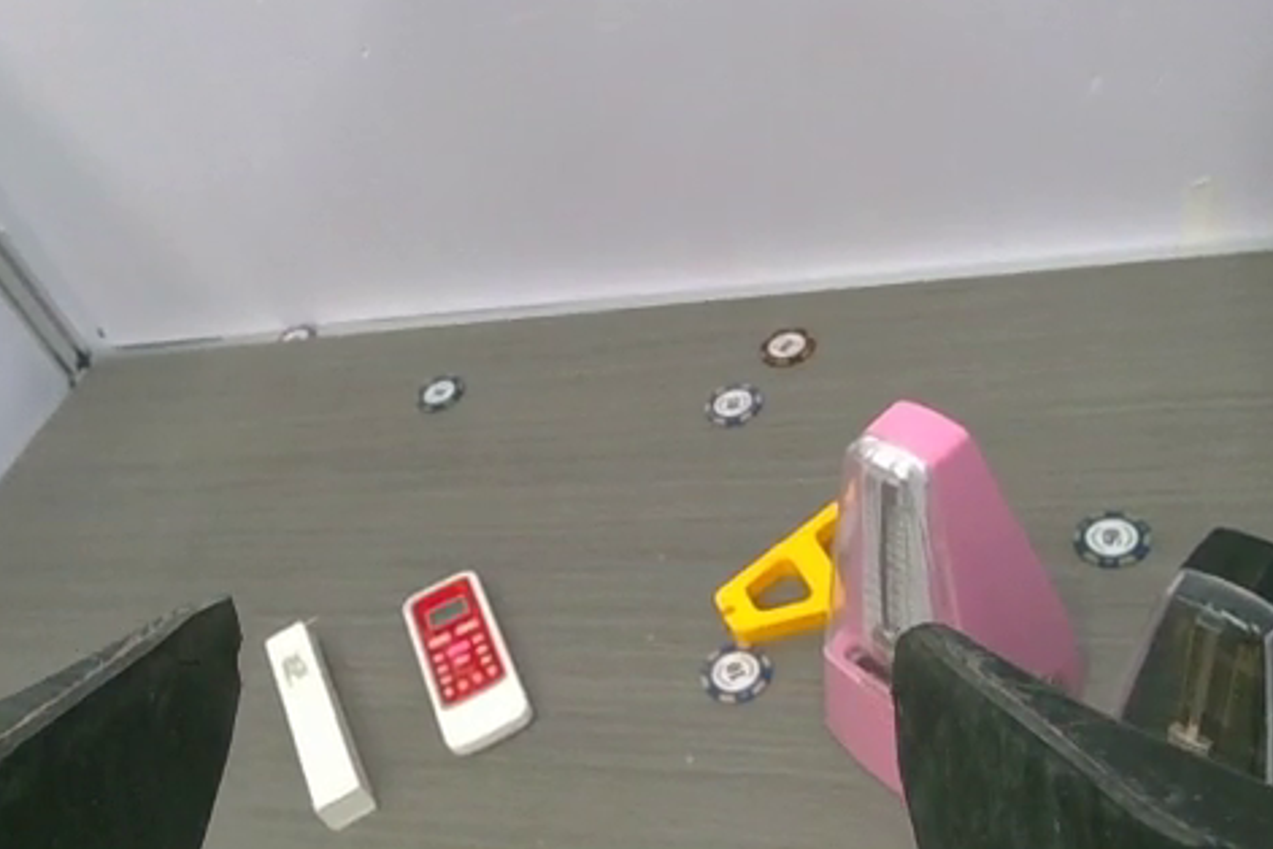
- How about the white remote @ [477, 690], does it exceed 10 cm across? (Y/N)
- N
- How far into the scene is the white remote @ [477, 690], counting from the camera? Report lengths in centimetres.
- approximately 70.2 cm
